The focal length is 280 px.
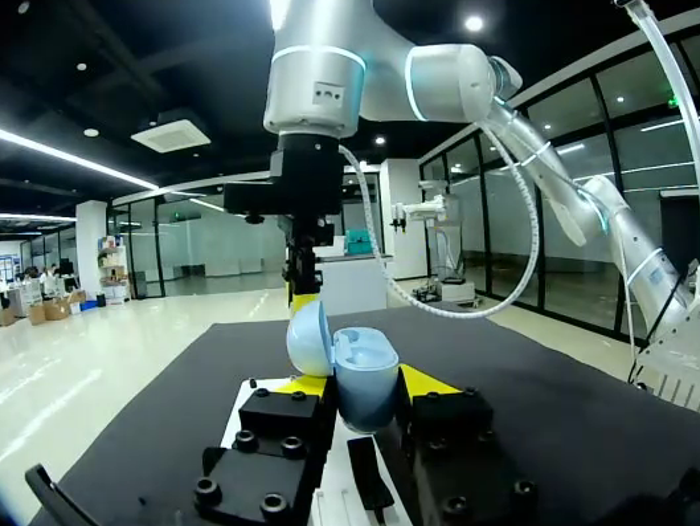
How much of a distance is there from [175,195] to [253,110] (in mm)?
2908

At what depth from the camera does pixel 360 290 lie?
2.592m

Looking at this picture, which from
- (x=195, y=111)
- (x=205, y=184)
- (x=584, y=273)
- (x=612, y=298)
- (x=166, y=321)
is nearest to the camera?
(x=612, y=298)

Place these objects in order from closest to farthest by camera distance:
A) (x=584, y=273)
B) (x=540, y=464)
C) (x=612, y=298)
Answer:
1. (x=540, y=464)
2. (x=612, y=298)
3. (x=584, y=273)

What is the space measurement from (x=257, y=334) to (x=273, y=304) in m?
3.211

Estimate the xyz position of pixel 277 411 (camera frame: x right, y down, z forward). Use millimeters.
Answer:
(-23, 45, 74)

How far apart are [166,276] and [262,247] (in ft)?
7.059

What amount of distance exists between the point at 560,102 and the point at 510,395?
291.3 centimetres

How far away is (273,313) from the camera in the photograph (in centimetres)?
323.6

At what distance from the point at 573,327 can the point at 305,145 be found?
263.9 centimetres

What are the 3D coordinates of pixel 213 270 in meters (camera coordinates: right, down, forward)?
(-2.516, 0.144, 4.708)

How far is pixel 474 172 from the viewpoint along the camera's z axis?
3.416 m

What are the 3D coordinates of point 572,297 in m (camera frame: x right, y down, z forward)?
(2.102, 0.334, 2.022)

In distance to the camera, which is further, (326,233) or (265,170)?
(265,170)

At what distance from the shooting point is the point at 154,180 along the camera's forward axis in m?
4.366

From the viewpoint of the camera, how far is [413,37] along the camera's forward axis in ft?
5.928

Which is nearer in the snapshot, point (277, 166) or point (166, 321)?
point (277, 166)

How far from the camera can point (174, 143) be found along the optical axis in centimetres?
291.1

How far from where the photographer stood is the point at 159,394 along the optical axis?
1.047 feet

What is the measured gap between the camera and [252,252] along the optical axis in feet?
15.641

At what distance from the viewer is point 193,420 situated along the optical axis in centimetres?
26.7

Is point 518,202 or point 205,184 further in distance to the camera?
point 205,184

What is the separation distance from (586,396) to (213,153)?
486.9 centimetres
